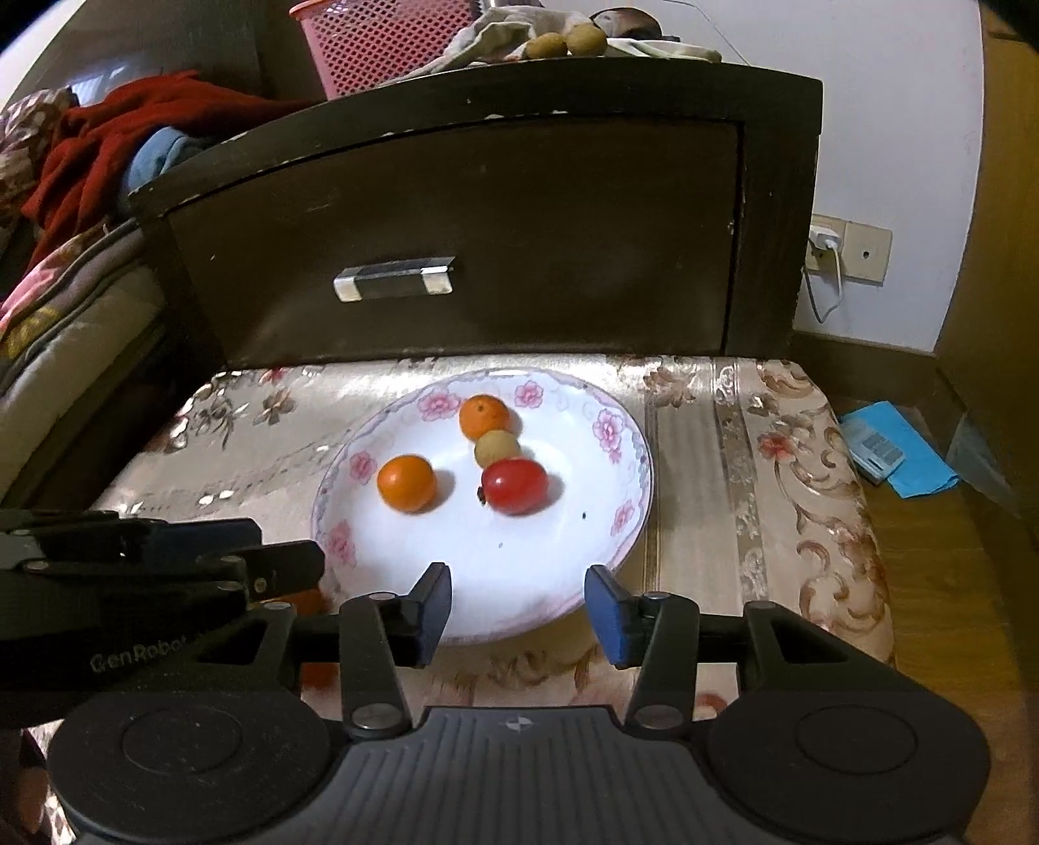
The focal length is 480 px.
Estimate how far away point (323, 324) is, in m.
0.36
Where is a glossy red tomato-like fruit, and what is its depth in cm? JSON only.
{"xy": [515, 484], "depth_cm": 24.2}
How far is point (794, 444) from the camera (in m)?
0.26
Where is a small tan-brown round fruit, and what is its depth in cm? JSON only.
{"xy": [498, 449], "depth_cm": 26.6}
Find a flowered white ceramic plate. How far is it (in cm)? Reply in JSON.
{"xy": [623, 519], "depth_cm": 22.0}
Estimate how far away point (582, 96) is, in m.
0.21
